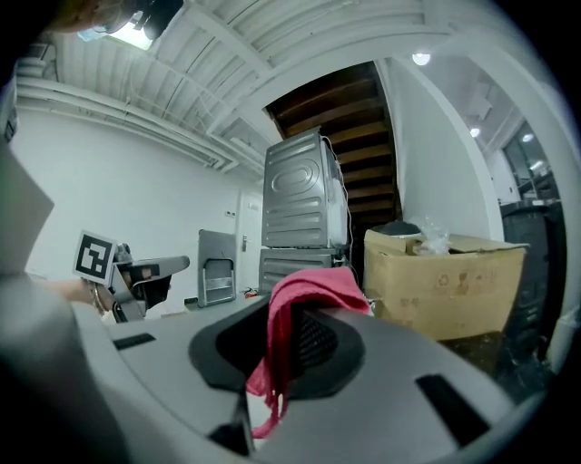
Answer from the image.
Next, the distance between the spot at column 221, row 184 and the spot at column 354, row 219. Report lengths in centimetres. The distance is about 248.2cm.
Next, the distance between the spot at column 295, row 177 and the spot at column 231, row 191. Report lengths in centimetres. The distance is about 201.1cm.
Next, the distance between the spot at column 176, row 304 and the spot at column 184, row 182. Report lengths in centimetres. The distance is about 178.7cm.
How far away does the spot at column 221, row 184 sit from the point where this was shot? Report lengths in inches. Its depth is about 92.6in.
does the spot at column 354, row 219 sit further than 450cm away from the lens no
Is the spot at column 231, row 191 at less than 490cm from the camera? yes
